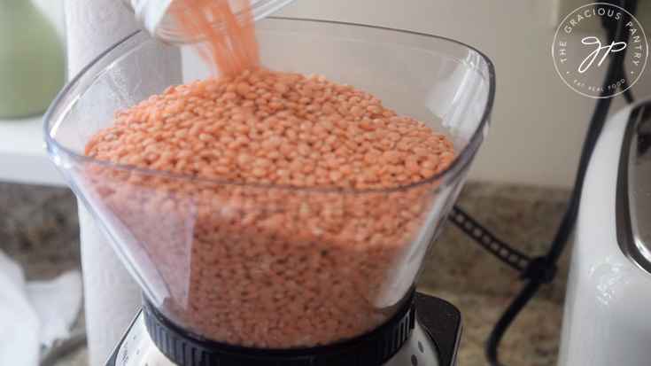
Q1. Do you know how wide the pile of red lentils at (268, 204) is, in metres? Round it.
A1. 0.12 metres

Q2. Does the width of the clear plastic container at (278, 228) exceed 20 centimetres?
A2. nope

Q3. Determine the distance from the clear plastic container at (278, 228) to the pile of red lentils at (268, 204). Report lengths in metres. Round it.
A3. roughly 0.01 metres

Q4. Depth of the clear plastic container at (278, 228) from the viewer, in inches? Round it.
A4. Close to 14 inches.

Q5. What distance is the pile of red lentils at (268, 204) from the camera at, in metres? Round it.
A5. It's 0.36 metres away.

